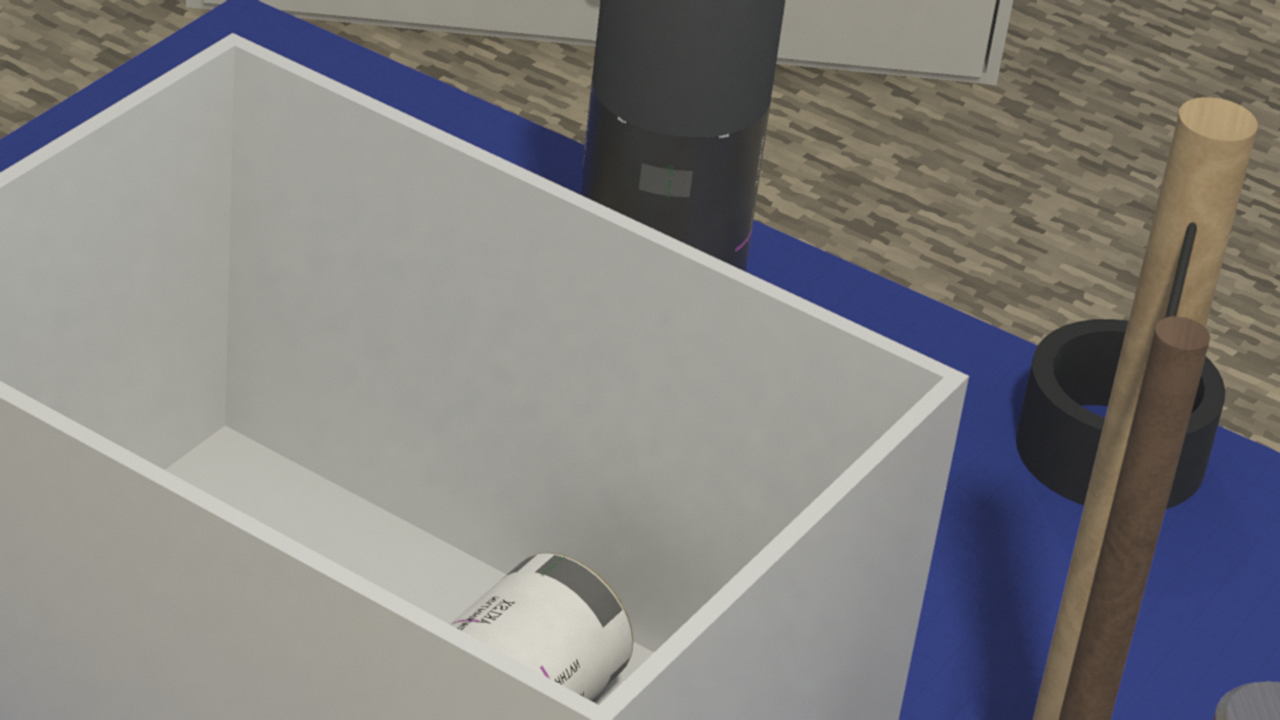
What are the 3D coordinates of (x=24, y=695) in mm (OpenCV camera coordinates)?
(-249, 136, 1279)

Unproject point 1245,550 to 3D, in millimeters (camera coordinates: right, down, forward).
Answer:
(296, 93, 1542)

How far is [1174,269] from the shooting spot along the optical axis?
1159 mm

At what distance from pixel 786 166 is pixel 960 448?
1355 mm

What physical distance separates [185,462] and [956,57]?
165.1 centimetres

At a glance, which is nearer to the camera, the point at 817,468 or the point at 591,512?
the point at 817,468

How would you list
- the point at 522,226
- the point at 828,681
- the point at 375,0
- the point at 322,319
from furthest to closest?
1. the point at 375,0
2. the point at 322,319
3. the point at 522,226
4. the point at 828,681

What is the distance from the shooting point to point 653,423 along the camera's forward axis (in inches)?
53.83

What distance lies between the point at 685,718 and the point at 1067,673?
20.7cm

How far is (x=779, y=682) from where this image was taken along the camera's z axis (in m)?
1.22

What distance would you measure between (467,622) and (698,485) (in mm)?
117

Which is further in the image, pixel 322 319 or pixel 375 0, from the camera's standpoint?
pixel 375 0

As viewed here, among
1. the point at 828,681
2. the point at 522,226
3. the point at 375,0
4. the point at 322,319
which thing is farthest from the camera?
the point at 375,0

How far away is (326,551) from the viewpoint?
1.47 metres

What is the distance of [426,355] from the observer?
143.0 cm

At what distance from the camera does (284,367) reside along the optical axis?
4.888 feet

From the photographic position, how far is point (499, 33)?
10.000 ft

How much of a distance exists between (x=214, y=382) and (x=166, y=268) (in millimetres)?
94

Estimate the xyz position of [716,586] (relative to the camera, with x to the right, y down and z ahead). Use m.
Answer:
(0.034, 0.100, 1.393)

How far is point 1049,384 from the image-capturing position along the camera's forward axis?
155.3cm

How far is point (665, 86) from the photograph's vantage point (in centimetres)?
148.6

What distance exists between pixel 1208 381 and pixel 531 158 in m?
0.41
